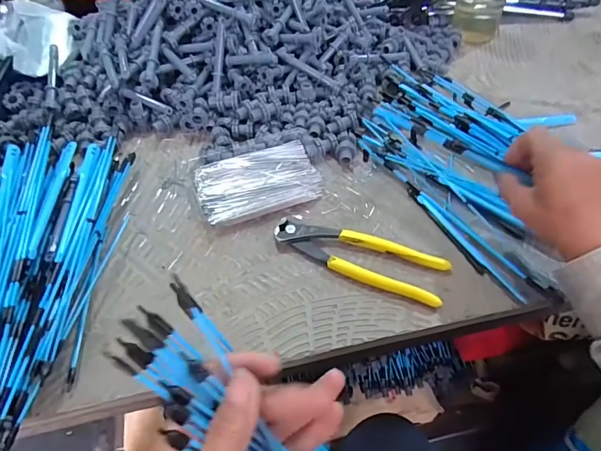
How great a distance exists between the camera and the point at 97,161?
451mm

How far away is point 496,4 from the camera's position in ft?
2.03

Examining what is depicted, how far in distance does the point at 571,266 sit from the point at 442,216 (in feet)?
0.45

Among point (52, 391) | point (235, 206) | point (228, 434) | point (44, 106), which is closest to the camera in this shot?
point (228, 434)

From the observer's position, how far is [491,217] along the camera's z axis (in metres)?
0.44

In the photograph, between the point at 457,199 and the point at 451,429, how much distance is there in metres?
0.78

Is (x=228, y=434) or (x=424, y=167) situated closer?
(x=228, y=434)

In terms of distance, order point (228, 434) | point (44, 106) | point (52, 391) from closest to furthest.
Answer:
1. point (228, 434)
2. point (52, 391)
3. point (44, 106)

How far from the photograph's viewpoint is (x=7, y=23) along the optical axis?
54.7cm

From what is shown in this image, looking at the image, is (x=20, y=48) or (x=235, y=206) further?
(x=20, y=48)

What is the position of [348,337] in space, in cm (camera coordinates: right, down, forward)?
(4.1, 9.6, 37.1)

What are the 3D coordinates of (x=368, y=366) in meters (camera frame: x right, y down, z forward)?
(0.124, 0.257, 0.793)

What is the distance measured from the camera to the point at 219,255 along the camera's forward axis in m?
0.43

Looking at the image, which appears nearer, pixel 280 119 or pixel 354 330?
pixel 354 330

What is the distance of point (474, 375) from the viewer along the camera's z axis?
93.4 cm

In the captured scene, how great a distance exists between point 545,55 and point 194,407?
0.67 m

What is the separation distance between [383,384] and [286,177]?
545 mm

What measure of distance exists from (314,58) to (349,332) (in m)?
0.37

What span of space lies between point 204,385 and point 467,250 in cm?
29.4

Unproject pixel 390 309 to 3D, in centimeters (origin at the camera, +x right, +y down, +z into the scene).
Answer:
(8.0, 7.4, 38.5)

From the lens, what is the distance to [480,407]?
0.93 meters

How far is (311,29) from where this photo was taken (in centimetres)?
57.7

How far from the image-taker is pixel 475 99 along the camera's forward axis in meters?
0.54
